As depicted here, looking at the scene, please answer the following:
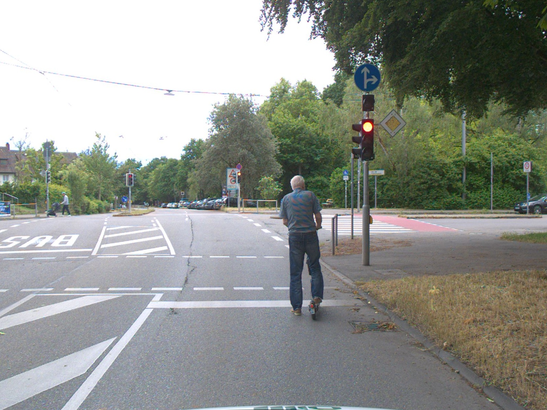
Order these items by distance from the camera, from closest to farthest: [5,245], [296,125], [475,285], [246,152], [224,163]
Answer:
[475,285]
[5,245]
[246,152]
[224,163]
[296,125]

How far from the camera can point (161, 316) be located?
23.5 feet

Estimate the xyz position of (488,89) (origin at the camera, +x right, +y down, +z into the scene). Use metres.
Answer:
(6.83, -3.52, 17.61)

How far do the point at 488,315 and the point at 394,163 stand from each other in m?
39.6

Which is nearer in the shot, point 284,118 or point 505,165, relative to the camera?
point 505,165

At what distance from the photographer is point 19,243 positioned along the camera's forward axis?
697 inches

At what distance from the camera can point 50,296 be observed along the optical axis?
8.51 m

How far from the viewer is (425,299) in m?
7.06

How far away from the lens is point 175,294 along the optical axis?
29.0ft

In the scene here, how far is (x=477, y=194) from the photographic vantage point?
43125 millimetres

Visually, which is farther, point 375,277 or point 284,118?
point 284,118

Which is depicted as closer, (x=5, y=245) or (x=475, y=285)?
(x=475, y=285)

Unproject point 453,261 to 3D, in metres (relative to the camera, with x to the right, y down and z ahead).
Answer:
(4.00, 1.21, 12.35)

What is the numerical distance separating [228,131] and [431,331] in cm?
4646

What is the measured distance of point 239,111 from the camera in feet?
168

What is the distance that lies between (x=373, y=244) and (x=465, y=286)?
32.2ft

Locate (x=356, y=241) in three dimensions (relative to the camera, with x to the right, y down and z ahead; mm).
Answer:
(2813, 1168, 18838)

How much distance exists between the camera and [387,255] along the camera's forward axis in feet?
46.4

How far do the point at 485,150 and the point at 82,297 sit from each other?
40.1m

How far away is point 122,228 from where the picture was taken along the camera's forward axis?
2350cm

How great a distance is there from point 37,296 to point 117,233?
42.3 feet

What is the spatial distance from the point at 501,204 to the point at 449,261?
33899 millimetres

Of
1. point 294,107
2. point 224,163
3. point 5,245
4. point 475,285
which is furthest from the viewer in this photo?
point 294,107
